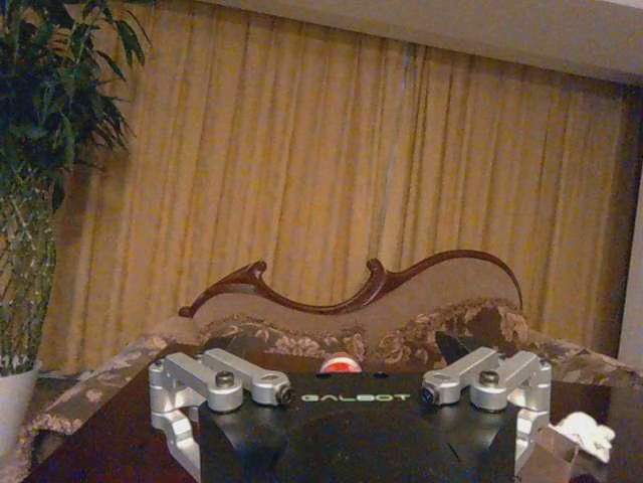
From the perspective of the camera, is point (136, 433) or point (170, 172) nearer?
point (136, 433)

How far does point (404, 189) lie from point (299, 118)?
2.571 feet

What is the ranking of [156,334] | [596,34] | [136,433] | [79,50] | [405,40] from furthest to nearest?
[405,40] > [596,34] > [79,50] > [156,334] > [136,433]

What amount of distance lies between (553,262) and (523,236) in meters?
0.274

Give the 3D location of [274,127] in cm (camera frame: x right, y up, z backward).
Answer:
(-28.6, 72.3, -239.6)

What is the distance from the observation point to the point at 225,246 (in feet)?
7.848

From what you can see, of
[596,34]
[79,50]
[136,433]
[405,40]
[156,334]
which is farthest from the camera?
[405,40]

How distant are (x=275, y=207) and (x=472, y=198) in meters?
1.278

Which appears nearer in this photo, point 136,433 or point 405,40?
point 136,433

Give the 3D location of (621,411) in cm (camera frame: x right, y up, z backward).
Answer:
(50.6, -27.7, -66.3)

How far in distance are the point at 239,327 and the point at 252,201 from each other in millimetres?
985

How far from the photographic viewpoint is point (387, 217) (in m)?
2.486

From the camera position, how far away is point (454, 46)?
2408mm

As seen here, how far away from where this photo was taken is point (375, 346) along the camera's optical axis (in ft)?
5.827

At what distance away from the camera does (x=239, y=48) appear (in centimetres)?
236.3

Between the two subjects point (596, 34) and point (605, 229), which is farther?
point (605, 229)

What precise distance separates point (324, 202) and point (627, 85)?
7.219 feet

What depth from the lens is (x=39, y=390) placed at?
2189mm

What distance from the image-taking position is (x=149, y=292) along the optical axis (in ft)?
7.719

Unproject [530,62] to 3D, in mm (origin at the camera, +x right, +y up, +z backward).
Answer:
(1324, 1164, -2482)

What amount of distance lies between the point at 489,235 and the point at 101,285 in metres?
2.422

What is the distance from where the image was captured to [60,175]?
1.644m

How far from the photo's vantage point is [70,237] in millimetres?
2256
